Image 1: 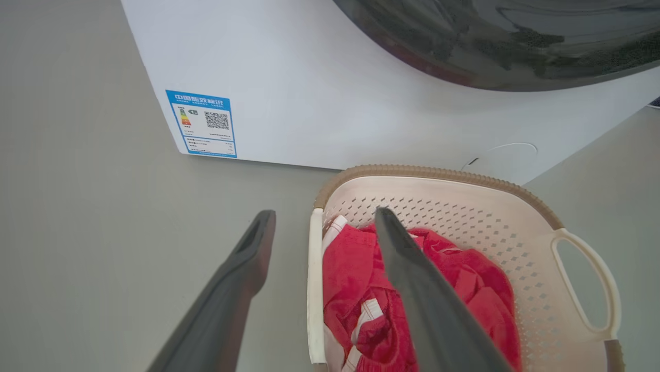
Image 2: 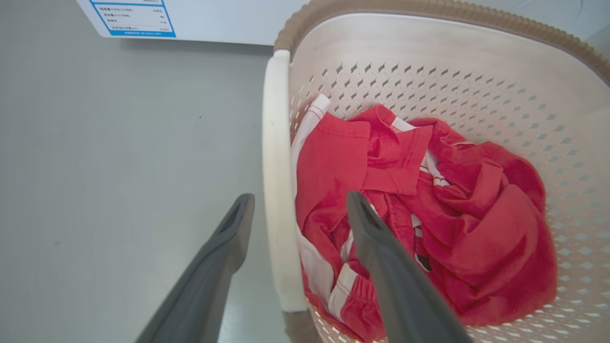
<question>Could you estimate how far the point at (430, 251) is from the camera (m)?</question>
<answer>0.188 metres</answer>
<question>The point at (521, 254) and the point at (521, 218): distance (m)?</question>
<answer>0.029 metres</answer>
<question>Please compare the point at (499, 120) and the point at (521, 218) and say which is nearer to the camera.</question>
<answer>The point at (521, 218)</answer>
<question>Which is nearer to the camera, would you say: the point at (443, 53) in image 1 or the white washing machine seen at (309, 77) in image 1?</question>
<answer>The point at (443, 53) in image 1</answer>
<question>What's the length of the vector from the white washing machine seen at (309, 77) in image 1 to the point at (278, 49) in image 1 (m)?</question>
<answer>0.043 metres</answer>
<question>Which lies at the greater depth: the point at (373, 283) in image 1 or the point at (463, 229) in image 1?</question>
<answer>The point at (463, 229) in image 1</answer>
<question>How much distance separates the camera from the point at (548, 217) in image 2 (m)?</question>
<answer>0.200 metres</answer>
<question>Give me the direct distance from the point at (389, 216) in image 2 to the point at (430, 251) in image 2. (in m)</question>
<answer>0.044 metres</answer>
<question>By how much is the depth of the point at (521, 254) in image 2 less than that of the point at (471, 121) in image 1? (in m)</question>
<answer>0.154 metres</answer>
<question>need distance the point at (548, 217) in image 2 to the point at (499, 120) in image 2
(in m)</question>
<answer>0.099 metres</answer>
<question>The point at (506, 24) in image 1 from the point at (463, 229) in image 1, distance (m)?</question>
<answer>0.226 metres</answer>
